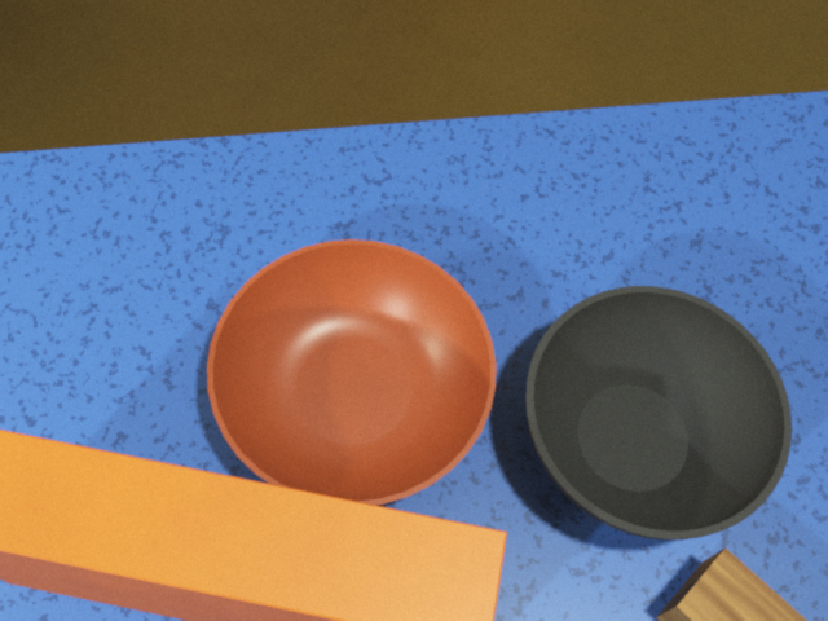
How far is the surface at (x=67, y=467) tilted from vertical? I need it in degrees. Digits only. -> 90
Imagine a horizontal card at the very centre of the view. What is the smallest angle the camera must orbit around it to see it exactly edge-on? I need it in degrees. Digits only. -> 64
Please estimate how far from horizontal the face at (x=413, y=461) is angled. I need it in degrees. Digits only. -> 44
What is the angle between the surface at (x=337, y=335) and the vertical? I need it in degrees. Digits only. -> 87
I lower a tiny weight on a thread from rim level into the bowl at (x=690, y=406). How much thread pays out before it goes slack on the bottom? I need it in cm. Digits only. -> 5.2
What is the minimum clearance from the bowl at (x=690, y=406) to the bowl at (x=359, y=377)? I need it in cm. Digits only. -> 1.7
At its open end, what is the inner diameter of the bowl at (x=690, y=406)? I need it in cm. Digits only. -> 13.0
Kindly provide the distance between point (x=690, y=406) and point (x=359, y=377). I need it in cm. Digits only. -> 18.8
